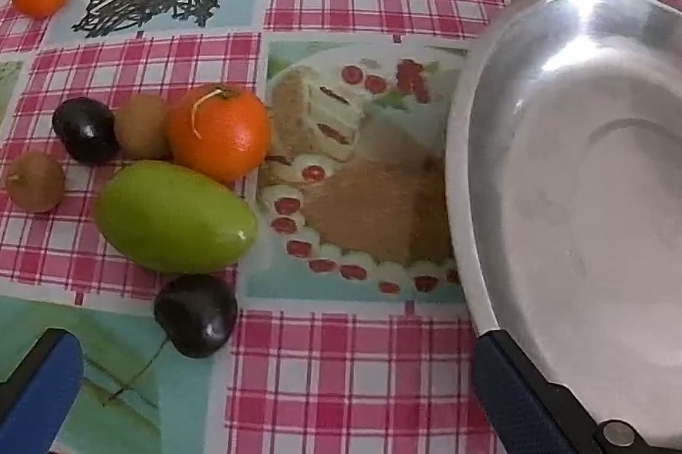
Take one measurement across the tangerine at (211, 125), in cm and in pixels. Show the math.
True span ≈ 3.7 cm
Edge pixels: (171, 108), (266, 150)
Span in the image = √((266 − 171)² + (150 − 108)²) = 104 px
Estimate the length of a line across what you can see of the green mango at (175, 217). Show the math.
True span ≈ 3.5 cm
Edge pixels: (150, 268), (198, 173)
Span in the image = √((198 − 150)² + (268 − 173)²) = 106 px
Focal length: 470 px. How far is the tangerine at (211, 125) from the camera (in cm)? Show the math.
Depth = focal length × true span ÷ span in the image = 470 × 3.7 ÷ 104 = 16.7 cm
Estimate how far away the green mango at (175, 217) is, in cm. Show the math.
Depth = focal length × true span ÷ span in the image = 470 × 3.5 ÷ 106 = 15.5 cm
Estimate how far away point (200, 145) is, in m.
0.16
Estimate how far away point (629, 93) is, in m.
0.18
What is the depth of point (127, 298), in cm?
17.0
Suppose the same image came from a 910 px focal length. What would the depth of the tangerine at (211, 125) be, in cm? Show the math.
Depth = focal length × true span ÷ span in the image = 910 × 3.7 ÷ 104 = 32.4 cm
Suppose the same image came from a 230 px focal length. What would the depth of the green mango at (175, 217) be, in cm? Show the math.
Depth = focal length × true span ÷ span in the image = 230 × 3.5 ÷ 106 = 7.6 cm
